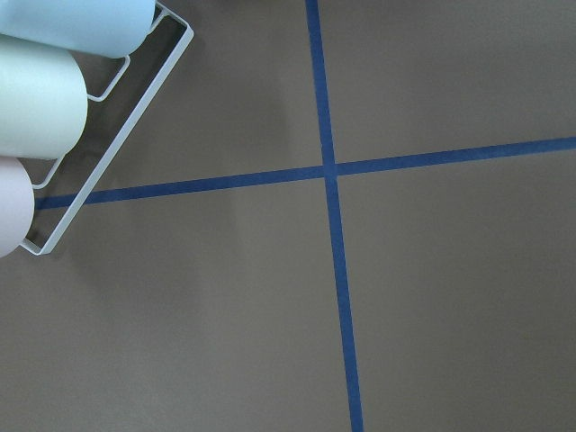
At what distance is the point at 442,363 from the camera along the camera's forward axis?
342mm

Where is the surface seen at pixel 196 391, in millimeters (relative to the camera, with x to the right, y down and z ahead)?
(-77, 146, 353)

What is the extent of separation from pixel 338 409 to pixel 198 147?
0.809 ft

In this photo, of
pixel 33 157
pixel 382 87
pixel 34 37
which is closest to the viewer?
pixel 34 37

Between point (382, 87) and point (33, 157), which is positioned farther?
point (382, 87)

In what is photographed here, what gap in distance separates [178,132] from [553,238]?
0.316 meters

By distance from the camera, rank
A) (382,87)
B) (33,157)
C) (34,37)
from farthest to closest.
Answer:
1. (382,87)
2. (33,157)
3. (34,37)

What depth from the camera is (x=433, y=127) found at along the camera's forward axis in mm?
337

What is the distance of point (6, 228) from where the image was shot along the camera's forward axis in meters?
0.253

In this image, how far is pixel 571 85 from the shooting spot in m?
0.331

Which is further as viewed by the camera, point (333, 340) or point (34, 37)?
point (333, 340)

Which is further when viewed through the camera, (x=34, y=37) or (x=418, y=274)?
(x=418, y=274)

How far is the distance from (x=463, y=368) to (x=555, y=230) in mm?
134

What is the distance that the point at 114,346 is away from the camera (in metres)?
0.355

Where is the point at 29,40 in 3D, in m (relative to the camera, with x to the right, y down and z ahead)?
(-0.142, -0.098, 0.227)

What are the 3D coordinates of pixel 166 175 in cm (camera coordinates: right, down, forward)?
(-10.2, -3.6, 34.9)

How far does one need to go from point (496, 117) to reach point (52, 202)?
372 millimetres

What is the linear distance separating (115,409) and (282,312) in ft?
0.546

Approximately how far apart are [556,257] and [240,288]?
0.843 ft

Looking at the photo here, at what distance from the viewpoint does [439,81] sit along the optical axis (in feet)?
1.101

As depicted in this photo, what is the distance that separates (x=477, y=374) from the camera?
1.119 ft

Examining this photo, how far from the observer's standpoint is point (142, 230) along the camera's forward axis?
35.1 cm

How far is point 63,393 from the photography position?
1.177 feet
